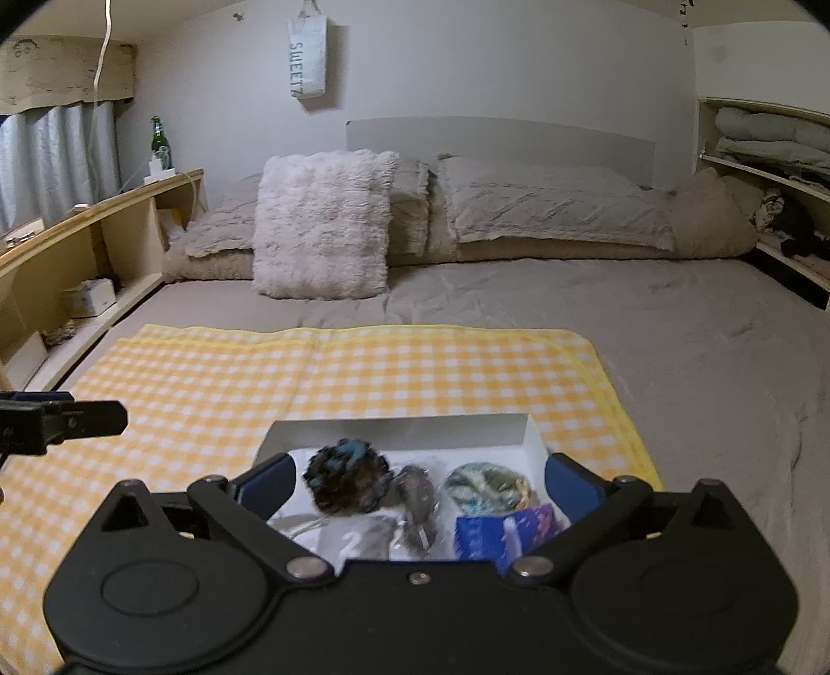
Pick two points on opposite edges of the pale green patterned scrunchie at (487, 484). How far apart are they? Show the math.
Real span ≈ 9.2 cm
Opposite edges: (444, 490), (532, 488)
Span in the image = sqrt((532 - 444)^2 + (490 - 488)^2) = 88 px
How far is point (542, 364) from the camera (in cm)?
62.1
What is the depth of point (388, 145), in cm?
116.6
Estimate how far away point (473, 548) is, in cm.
29.1
